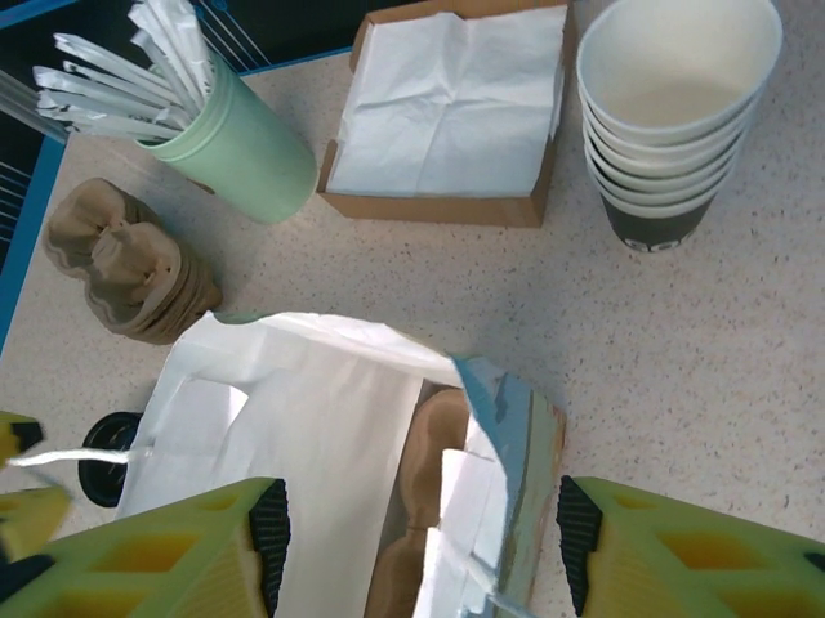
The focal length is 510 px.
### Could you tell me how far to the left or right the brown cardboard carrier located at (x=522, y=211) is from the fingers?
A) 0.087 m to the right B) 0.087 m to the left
A) 0.087 m to the right

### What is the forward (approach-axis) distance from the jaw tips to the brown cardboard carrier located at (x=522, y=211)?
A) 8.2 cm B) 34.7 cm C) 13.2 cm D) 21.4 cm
B) 34.7 cm

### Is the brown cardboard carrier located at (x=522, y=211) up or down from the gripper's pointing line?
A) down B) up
A) down

